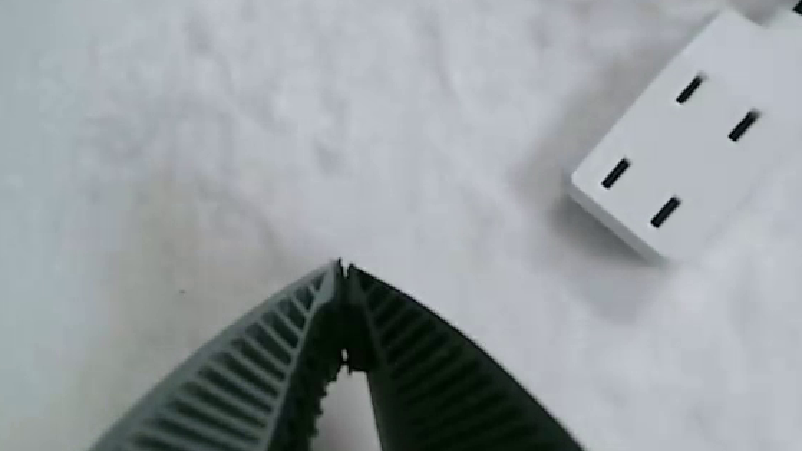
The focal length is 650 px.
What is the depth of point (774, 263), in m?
0.129
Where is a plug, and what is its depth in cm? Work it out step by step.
Pixel: (732, 102)
Opposite edges: (656, 77), (763, 174)
Size in the image = sqrt((763 - 656)**2 + (174 - 77)**2) = 144 px
Actual size ~ 2.7 cm
Distance = focal length * actual size / size in the image = 650 * 2.7 / 144 = 12.2 cm
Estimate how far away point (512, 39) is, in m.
0.153
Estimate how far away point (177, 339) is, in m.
0.166
